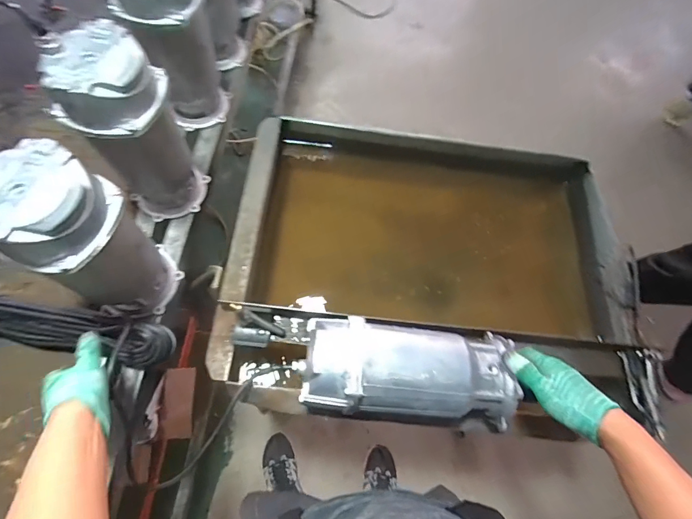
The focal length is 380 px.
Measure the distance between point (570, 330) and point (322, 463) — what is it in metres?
0.910

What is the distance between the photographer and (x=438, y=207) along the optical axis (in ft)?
3.273

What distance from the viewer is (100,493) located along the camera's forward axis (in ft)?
1.174

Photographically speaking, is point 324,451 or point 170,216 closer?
point 170,216

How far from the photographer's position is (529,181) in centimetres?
91.1

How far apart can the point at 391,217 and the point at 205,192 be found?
0.493 meters

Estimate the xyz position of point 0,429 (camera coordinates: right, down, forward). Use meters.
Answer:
(-0.512, 0.252, 0.553)

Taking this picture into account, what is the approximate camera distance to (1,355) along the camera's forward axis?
577 mm

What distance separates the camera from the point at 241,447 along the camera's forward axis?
1272 millimetres

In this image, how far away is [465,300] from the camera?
39.03 inches

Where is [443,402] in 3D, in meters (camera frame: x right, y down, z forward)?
(0.133, 0.196, 0.522)

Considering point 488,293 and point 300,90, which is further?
point 300,90

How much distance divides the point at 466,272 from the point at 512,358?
19.91 inches

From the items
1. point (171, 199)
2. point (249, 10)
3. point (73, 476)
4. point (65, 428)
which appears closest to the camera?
point (73, 476)

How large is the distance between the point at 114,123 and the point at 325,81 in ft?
6.002

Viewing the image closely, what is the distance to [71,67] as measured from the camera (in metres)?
0.448

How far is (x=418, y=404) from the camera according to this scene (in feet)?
1.733

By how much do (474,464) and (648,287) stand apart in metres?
0.870

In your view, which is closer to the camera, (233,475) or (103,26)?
(103,26)

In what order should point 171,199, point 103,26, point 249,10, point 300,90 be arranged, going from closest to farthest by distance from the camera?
point 103,26 → point 171,199 → point 249,10 → point 300,90

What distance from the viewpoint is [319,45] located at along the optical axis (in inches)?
75.78

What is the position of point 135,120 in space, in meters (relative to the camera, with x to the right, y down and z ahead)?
(-0.279, -0.184, 0.498)

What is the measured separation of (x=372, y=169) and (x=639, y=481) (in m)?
0.781
